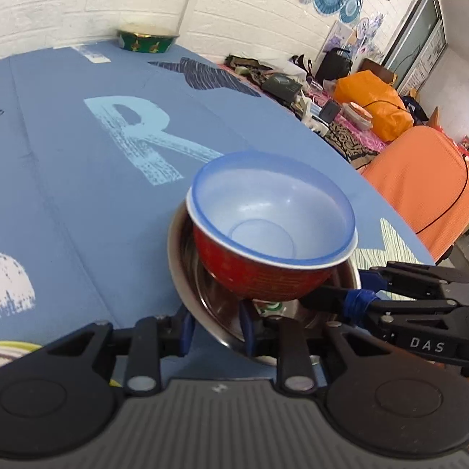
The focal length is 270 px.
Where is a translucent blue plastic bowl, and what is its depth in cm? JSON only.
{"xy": [273, 213], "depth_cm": 16.5}
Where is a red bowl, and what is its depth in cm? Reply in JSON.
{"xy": [261, 274], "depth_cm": 12.8}
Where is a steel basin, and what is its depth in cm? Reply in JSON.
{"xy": [192, 299], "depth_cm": 13.5}
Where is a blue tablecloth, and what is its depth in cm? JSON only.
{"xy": [51, 187], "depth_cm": 20.3}
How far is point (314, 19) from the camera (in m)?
0.86
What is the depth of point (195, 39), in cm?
69.5
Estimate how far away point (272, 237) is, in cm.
15.9
